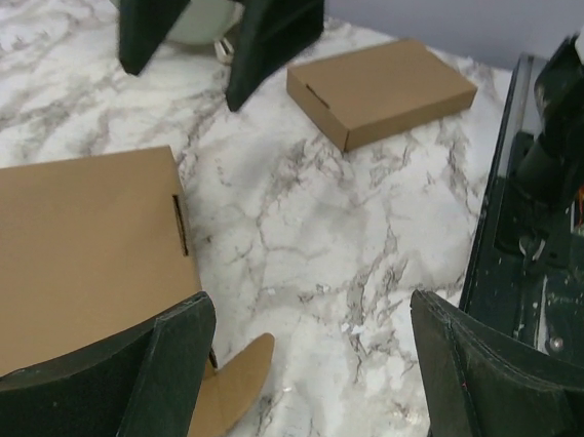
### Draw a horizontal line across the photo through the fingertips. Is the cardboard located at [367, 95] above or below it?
above

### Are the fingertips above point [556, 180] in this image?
no

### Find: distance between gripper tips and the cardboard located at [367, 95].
approx. 14.7 inches

